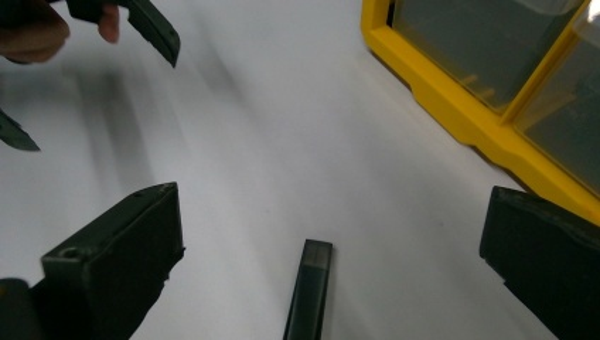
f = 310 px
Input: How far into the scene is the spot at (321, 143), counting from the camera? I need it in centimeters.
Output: 22.2 cm.
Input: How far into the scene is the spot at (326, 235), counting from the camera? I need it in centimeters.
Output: 18.5 cm.
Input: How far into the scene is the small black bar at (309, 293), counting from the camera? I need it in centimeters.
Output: 15.9 cm.
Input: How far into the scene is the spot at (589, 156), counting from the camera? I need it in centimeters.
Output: 15.6 cm.
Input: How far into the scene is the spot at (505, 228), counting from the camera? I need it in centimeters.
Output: 8.0 cm.
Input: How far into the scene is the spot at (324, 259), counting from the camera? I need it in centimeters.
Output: 16.9 cm.
